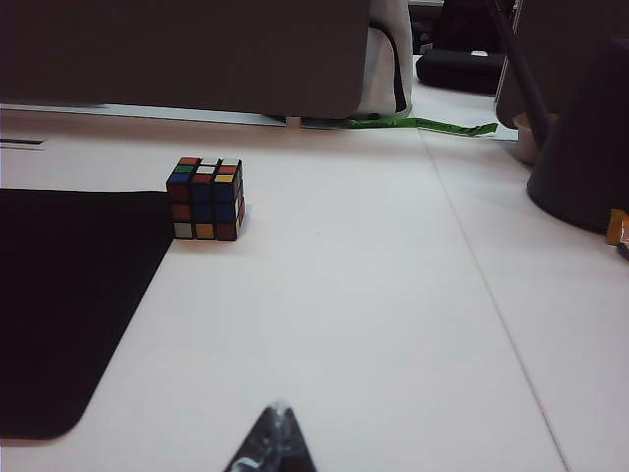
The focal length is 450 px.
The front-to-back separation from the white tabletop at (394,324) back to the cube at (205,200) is 0.062 metres.
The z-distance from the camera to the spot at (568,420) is 0.265 metres.
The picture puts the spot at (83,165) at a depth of 0.539 metres.
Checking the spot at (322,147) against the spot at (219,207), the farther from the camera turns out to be the spot at (322,147).
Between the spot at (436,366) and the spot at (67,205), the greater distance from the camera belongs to the spot at (67,205).
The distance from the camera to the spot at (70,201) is 0.457 metres.
